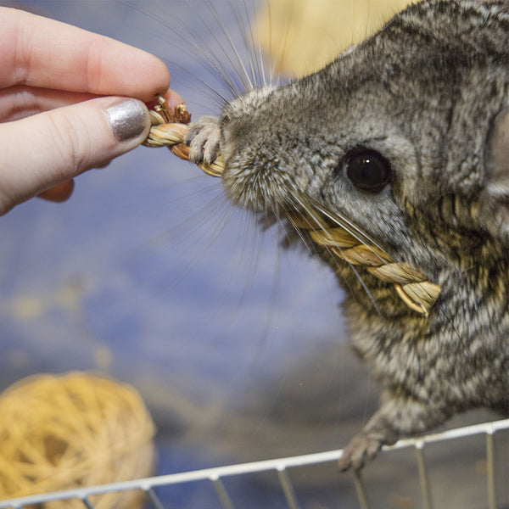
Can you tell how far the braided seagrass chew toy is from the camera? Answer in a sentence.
Seen from the camera, the braided seagrass chew toy lies at a depth of 19 cm.
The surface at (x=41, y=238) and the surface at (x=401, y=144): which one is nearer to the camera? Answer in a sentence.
In the comparison between the surface at (x=41, y=238) and the surface at (x=401, y=144), the closer to the camera is the surface at (x=401, y=144).
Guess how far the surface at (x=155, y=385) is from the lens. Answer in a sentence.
Measured from the camera, the surface at (x=155, y=385) is 26 cm away.
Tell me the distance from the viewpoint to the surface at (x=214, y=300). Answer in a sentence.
The camera sees the surface at (x=214, y=300) at a depth of 26 cm.
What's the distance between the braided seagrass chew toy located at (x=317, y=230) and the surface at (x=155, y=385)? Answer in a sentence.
Taking depth into account, the braided seagrass chew toy located at (x=317, y=230) and the surface at (x=155, y=385) are 10 cm apart.
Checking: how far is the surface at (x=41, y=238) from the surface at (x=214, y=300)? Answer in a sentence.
Measured point to point, the surface at (x=41, y=238) and the surface at (x=214, y=300) are 7 cm apart.
